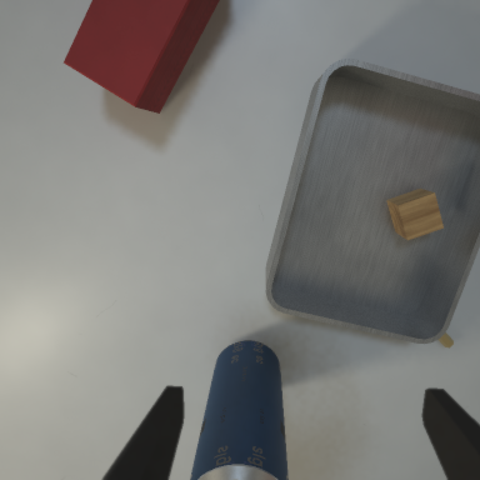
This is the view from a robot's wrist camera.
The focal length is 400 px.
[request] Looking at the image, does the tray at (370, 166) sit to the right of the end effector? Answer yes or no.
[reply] Yes.
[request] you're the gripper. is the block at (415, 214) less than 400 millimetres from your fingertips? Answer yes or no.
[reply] Yes.
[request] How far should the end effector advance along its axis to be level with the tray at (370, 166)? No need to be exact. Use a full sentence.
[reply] The fingertips would come level with the tray at (370, 166) after a forward move of 194 millimetres.
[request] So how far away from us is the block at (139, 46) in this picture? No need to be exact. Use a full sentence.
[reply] Looking through the camera, the block at (139, 46) is about 215 millimetres away.
